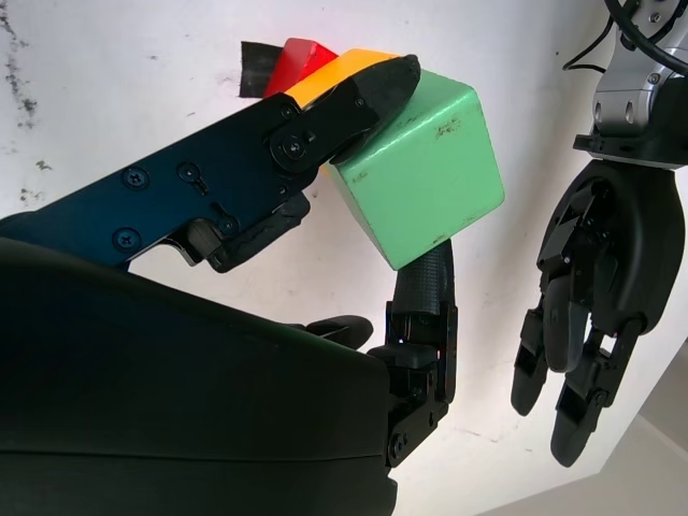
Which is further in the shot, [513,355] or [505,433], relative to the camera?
[505,433]

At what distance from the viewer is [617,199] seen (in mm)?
255

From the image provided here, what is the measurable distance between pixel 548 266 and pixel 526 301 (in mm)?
215

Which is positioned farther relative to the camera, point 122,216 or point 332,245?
point 332,245

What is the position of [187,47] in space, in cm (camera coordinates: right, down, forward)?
(-8.9, -11.3, 22.4)

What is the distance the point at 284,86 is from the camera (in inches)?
8.80

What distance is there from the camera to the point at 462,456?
1.869 ft

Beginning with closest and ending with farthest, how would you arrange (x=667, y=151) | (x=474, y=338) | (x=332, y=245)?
(x=667, y=151) < (x=332, y=245) < (x=474, y=338)

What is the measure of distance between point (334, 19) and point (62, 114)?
157 mm

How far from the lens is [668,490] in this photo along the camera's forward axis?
2.620 ft

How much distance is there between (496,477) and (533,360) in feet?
1.442

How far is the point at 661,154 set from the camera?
0.787 feet

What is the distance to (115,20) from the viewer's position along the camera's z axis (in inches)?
8.16

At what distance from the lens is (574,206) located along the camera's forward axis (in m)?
0.272

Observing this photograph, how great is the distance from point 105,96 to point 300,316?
0.202m

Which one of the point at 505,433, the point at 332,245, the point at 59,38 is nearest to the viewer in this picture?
the point at 59,38

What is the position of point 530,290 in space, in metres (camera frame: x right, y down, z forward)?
(0.189, 0.034, 0.449)

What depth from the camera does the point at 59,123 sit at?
0.718 feet

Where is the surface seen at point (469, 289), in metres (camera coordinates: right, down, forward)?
(0.113, 0.030, 0.410)

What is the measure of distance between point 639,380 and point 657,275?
54.1 centimetres

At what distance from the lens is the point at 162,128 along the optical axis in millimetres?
239

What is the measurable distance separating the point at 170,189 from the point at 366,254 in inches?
10.61

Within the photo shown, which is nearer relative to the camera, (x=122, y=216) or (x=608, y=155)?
(x=122, y=216)
